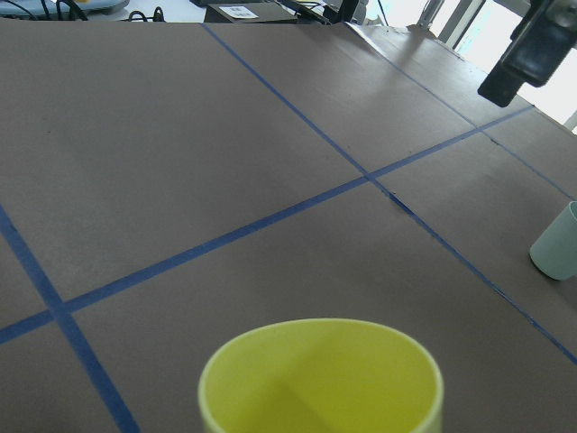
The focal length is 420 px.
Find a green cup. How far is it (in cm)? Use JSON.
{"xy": [309, 374], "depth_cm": 16.5}
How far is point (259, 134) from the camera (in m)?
0.532
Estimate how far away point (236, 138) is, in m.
0.510
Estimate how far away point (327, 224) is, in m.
0.460
